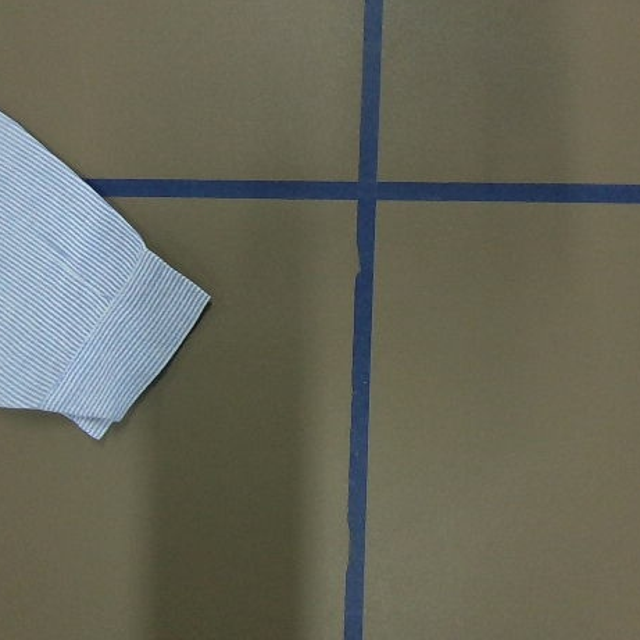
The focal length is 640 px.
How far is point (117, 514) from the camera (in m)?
0.356
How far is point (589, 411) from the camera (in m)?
0.337
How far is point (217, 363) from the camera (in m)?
0.353
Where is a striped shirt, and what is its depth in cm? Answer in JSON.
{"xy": [22, 286], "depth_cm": 36.1}
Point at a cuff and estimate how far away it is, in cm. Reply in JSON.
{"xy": [139, 333], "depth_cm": 35.3}
